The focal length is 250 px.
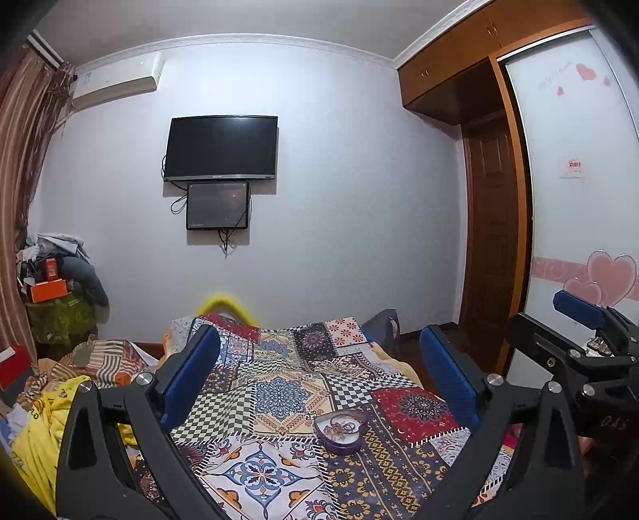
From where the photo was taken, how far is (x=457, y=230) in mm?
2044

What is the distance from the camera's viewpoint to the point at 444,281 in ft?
6.748

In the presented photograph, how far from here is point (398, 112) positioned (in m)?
1.736

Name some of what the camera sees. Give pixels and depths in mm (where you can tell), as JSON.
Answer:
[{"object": "patchwork bedspread", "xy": [280, 392], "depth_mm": 486}, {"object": "smaller screen", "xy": [218, 205], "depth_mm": 1369}, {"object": "TV", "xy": [222, 148], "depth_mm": 1329}, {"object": "wooden door", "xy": [491, 240], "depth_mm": 1700}, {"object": "purple heart-shaped tin", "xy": [340, 432], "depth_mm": 359}, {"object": "cluttered stand", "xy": [56, 296]}]

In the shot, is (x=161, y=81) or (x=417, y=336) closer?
(x=161, y=81)

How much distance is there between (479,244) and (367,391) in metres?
1.905

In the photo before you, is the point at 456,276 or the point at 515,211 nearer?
the point at 515,211

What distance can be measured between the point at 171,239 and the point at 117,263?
1.531 ft

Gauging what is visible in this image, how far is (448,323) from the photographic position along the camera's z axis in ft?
7.041

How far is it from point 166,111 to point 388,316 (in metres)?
2.134

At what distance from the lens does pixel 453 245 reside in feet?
6.713

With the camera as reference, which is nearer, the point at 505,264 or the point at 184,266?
the point at 184,266

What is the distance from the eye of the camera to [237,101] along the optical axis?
137.4 centimetres

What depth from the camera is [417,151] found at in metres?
1.826

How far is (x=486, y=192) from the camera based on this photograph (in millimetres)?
1719

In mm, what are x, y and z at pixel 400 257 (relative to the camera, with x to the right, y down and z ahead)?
(635, -2, 1869)

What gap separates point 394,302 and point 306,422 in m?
1.622

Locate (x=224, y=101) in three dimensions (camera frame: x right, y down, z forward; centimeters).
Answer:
(-66.0, -107.8, 134.5)
